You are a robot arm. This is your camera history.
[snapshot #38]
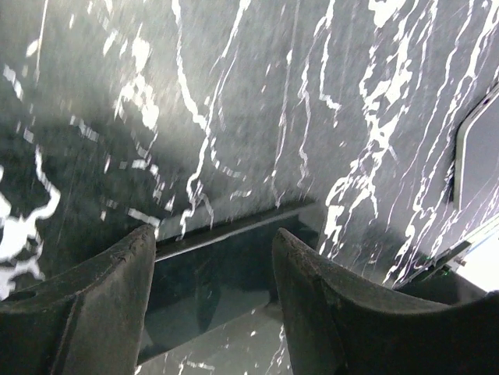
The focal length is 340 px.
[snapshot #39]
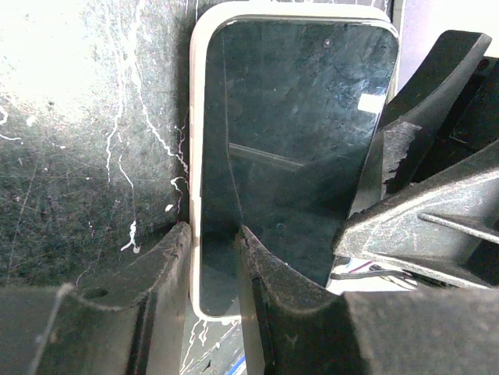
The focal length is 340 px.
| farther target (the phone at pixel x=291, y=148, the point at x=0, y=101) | the phone at pixel x=291, y=148 |
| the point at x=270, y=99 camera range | 4.9 inches |
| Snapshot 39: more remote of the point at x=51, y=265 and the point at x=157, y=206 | the point at x=157, y=206 |
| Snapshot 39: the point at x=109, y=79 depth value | 3.6 inches |
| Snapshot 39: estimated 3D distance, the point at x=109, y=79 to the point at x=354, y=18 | 3.4 inches |
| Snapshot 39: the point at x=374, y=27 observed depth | 4.9 inches |
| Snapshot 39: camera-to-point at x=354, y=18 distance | 4.8 inches |
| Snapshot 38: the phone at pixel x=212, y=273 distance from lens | 7.3 inches |
